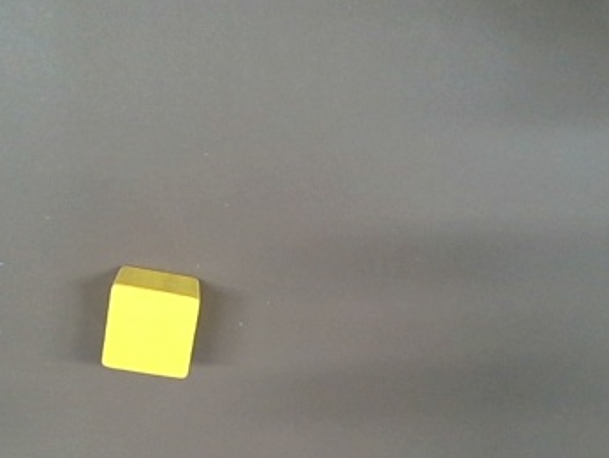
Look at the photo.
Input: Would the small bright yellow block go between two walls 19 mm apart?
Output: No
